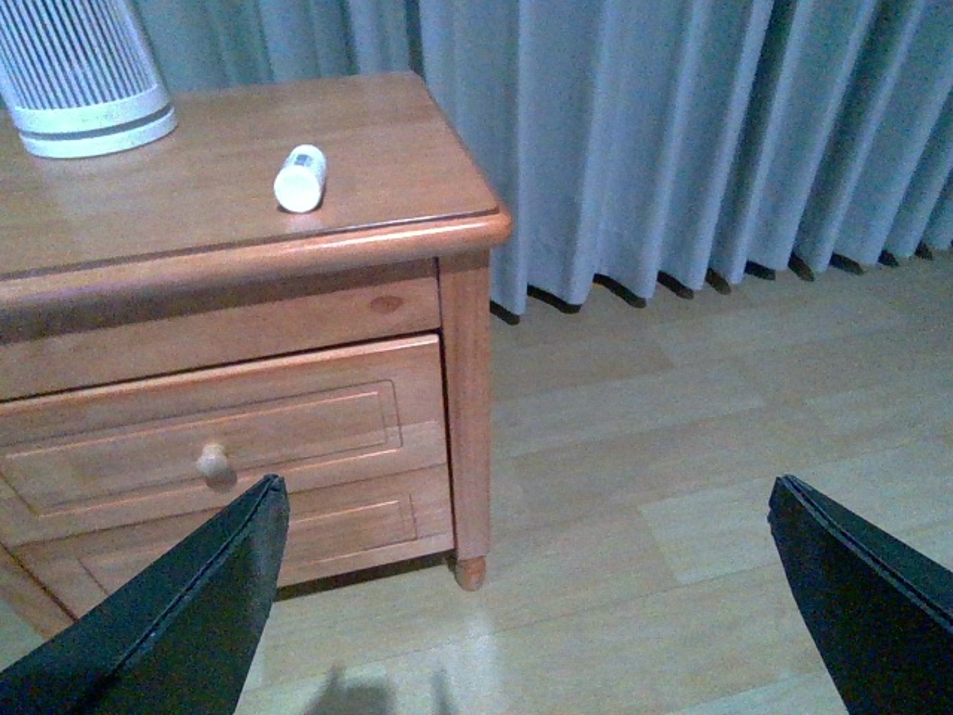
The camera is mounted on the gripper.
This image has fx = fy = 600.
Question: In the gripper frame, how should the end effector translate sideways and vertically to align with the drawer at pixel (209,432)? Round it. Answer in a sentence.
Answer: To center the drawer at pixel (209,432) on the tool axis, the gripper moves 22 centimeters to the left and 20 centimeters down.

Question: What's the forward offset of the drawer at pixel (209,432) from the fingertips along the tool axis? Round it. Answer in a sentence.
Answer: Depth-wise, along the approach, the drawer at pixel (209,432) lies in front of the fingers by 29 centimeters.

